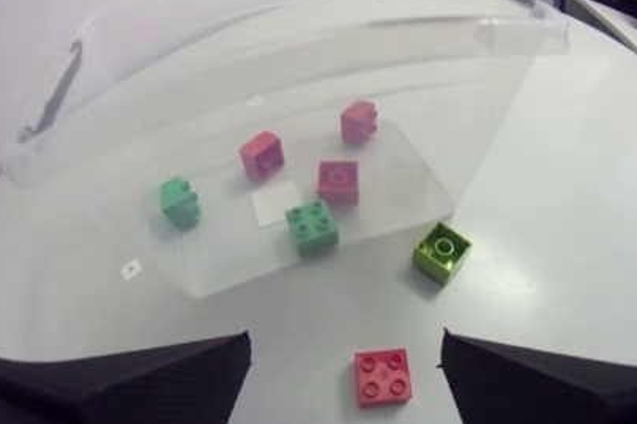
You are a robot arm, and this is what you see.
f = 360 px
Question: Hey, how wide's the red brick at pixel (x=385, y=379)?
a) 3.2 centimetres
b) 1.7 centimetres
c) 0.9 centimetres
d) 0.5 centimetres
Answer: a) 3.2 centimetres

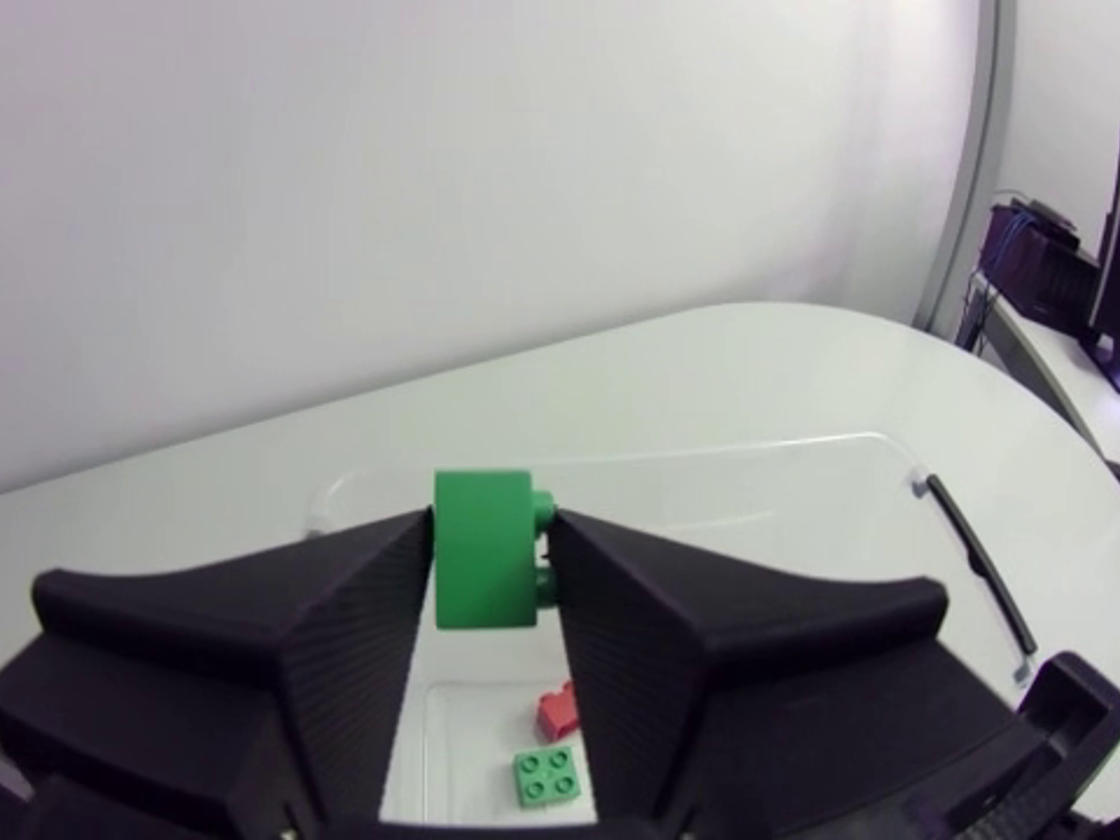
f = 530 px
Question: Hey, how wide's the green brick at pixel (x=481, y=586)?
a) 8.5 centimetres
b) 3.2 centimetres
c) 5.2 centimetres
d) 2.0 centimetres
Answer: d) 2.0 centimetres

